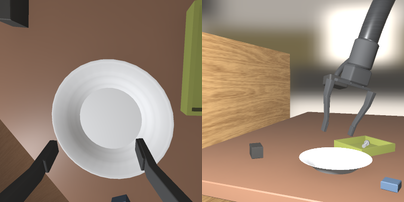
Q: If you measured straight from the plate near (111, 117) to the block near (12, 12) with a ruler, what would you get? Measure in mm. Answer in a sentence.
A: distance from the plate near (111, 117) to the block near (12, 12) is roughly 188 mm
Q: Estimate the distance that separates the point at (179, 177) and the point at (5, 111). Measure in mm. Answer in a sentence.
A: A straight line from the point at (179, 177) to the point at (5, 111) would be 302 mm long.
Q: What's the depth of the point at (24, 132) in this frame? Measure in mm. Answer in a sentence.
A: In this image, the depth of the point at (24, 132) is roughly 236 mm.
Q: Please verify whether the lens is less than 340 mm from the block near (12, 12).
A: Yes.
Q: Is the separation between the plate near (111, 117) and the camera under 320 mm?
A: Yes.
